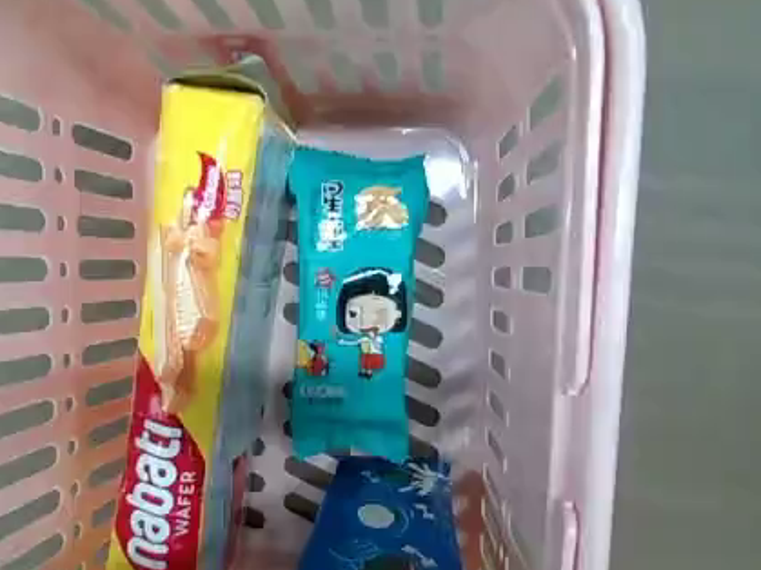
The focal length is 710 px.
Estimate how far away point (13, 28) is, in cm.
20.7
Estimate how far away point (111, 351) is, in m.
0.294
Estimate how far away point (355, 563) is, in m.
0.223
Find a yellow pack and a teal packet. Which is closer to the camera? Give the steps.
Yellow pack: pixel (224, 146), depth ≈ 22.3 cm
Teal packet: pixel (362, 206), depth ≈ 28.1 cm
Depths: 22.3 < 28.1
Answer: yellow pack
